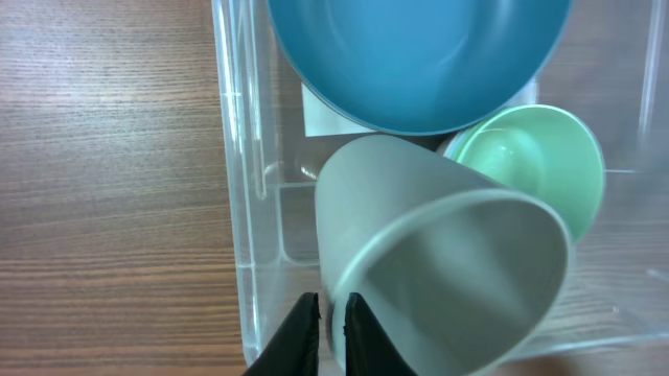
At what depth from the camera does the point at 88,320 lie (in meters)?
0.29

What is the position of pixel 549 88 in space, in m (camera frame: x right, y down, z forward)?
(0.198, -0.093, 0.309)

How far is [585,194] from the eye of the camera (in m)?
0.26

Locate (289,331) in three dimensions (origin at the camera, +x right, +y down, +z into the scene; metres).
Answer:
(-0.009, 0.029, 0.070)

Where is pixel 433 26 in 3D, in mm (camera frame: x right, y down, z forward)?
(81, -133, 276)

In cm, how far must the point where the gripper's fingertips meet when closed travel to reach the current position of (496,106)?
20.2

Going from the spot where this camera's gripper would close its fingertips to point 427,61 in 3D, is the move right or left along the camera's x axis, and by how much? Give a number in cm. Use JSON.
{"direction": "right", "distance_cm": 7.7}

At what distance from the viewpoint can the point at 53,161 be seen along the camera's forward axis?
272 mm

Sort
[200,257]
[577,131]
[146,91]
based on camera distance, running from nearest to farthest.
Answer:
[577,131] < [146,91] < [200,257]

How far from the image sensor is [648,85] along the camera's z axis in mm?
320

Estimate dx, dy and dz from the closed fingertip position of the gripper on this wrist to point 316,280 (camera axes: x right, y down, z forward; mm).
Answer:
(-16, 50, 215)

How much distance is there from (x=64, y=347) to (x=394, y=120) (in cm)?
34.3

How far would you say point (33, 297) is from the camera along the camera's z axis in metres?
0.29

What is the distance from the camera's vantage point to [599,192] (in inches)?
9.85

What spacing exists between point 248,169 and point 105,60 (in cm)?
13.9

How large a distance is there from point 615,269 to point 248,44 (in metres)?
0.42

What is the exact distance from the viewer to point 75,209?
279 millimetres

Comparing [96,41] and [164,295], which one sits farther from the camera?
[164,295]

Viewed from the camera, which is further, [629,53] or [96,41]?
[629,53]

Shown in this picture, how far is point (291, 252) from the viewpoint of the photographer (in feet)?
1.00

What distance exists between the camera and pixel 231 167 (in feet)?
0.95

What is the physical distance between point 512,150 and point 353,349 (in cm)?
27.3

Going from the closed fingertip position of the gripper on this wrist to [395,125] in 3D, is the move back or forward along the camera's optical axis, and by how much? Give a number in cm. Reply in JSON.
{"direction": "forward", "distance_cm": 14.0}

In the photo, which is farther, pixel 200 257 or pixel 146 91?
pixel 200 257

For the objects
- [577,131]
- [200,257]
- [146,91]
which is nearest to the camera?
[577,131]

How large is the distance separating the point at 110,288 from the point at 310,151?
211 mm
